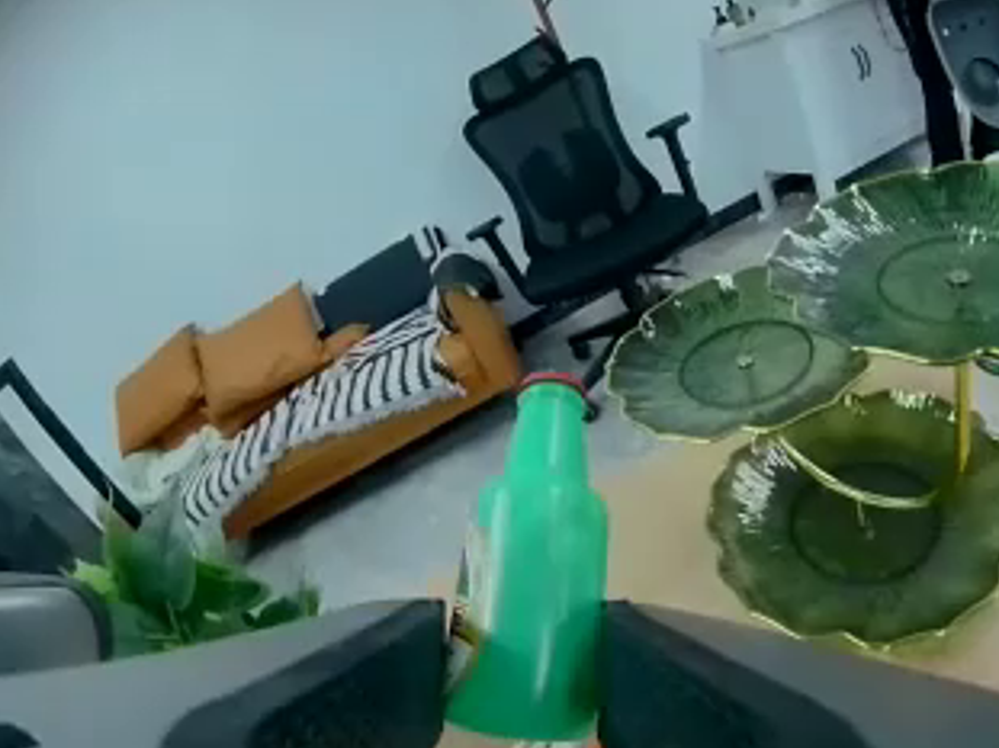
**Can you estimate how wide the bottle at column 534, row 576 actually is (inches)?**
Probably around 1.2 in.

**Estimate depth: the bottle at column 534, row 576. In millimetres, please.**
That's 100 mm.

